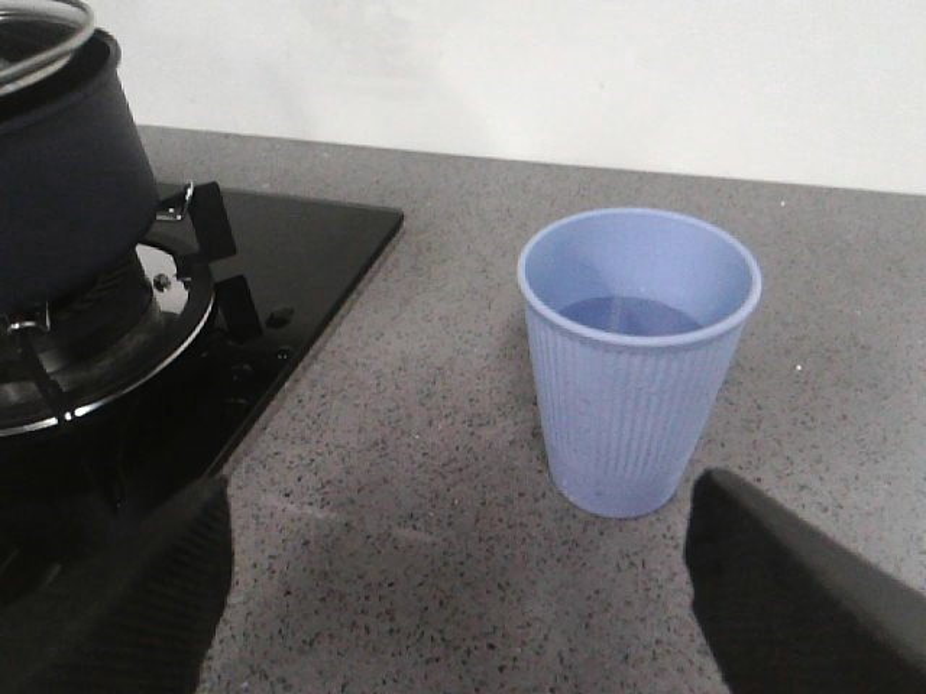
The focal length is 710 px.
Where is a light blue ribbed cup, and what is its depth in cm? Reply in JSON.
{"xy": [628, 389], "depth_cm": 23.2}
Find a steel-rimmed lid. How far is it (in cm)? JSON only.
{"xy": [39, 29], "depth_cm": 35.7}
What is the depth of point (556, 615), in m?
0.263
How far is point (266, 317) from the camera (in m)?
0.401
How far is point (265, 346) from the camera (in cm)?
38.1
